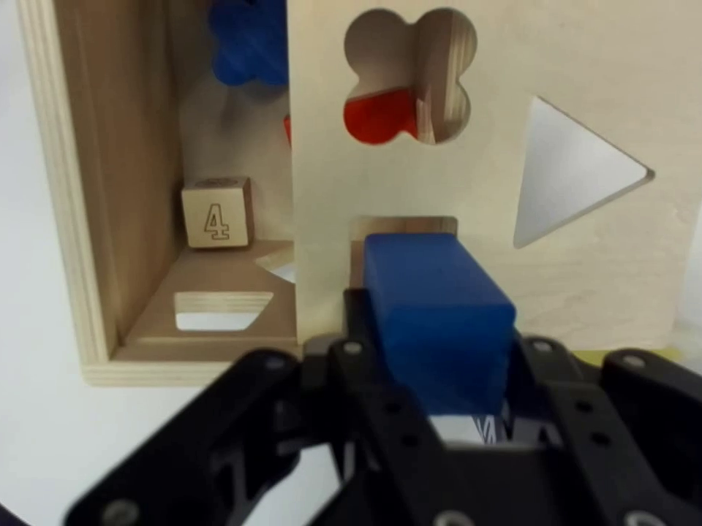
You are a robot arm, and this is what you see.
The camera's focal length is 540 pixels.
**Question:** Please give distance of the blue block at (439, 307) from the spot at pixel (670, 244). Report lengths in millimetres. No need to be exact.
**Answer:** 98 millimeters

**Question:** Assess if the spot at pixel (583, 193) is at a larger distance from the camera than the blue block at (439, 307). (yes/no)
**Answer:** yes

**Question:** Could you figure out which of the spot at pixel (623, 456) and the spot at pixel (382, 348) is farther away?
**Answer:** the spot at pixel (382, 348)

**Question:** In terms of distance from the camera, by what margin does the spot at pixel (365, 109) exceed the spot at pixel (444, 297), in millimetres? No need to be exact.
**Answer:** 130 millimeters

**Question:** Tell me if the spot at pixel (670, 244) is beyond 100 millimeters from the camera. (yes/no)
**Answer:** yes

**Question:** distance camera the spot at pixel (107, 46)
Report lengths in millimetres. No need to be exact.
**Answer:** 181 millimeters

